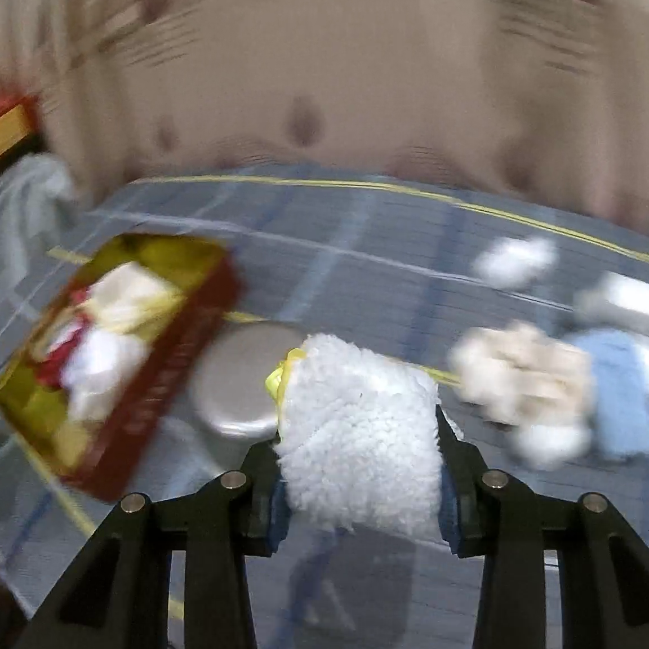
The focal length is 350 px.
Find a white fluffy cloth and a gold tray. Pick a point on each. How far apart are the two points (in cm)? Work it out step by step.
White fluffy cloth: at (360, 432), depth: about 8.8 cm
Gold tray: at (141, 359), depth: about 19.4 cm
Gap in the image plane: about 14.5 cm
Depth gap = 19.4 - 8.8 = 10.6 cm
Total distance = sqrt(gap in the image plane^2 + depth gap^2) = sqrt(14.5^2 + 10.6^2) = 18.0 cm
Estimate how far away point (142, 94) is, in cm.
41.7
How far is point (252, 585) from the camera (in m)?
0.148
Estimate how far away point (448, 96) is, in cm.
31.9
